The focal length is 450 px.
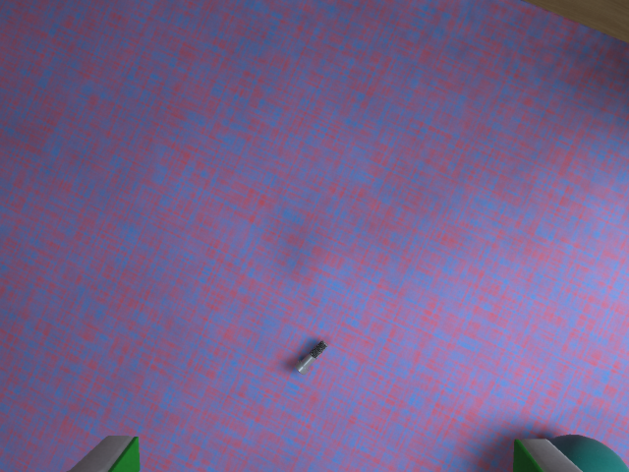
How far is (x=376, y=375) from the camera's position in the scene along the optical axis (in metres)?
0.239

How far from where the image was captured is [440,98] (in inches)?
9.44

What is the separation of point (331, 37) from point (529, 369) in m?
0.203

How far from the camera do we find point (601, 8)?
106.7 centimetres

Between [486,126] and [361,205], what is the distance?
7.7cm

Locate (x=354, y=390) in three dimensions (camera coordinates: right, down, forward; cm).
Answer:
(2.1, 8.2, 24.0)

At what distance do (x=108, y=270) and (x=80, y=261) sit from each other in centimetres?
1.7

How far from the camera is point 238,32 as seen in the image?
0.249 metres

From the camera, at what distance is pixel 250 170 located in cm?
24.7

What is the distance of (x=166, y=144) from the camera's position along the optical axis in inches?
9.87

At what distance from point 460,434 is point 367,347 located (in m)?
0.065

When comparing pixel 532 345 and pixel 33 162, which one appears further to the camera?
pixel 33 162

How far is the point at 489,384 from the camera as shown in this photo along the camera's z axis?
0.234 metres

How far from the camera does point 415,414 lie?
0.237 metres

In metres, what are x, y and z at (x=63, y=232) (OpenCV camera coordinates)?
(-0.140, -0.002, 0.254)
